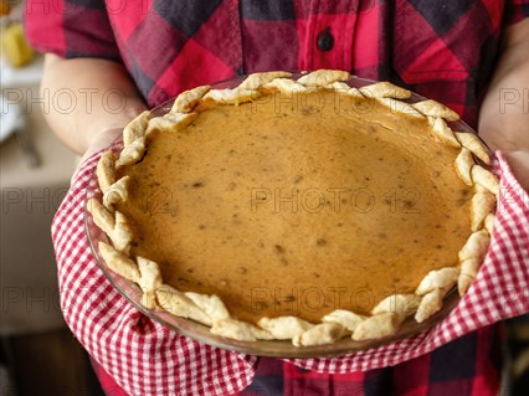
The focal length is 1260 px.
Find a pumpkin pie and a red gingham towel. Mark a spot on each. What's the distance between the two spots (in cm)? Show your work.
Pumpkin pie: at (297, 207), depth ≈ 80.0 cm
Red gingham towel: at (230, 373), depth ≈ 82.2 cm
Difference in the image plane ≈ 11.7 cm
Depth difference = 82.2 - 80.0 = 2.2 cm
Total distance = sqrt(difference in the image plane^2 + depth difference^2) = sqrt(11.7^2 + 2.2^2) = 11.9 cm
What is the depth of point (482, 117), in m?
0.92
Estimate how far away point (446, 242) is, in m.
0.80
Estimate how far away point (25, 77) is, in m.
1.23
